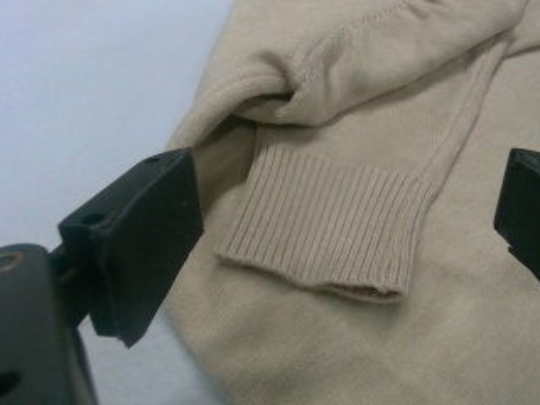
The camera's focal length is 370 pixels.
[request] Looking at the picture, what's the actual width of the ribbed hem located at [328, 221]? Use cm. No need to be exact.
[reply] 8
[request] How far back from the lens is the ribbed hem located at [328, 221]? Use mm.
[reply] 163
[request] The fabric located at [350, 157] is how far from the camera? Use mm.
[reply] 182
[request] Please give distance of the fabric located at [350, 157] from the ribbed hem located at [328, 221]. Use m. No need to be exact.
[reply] 0.04
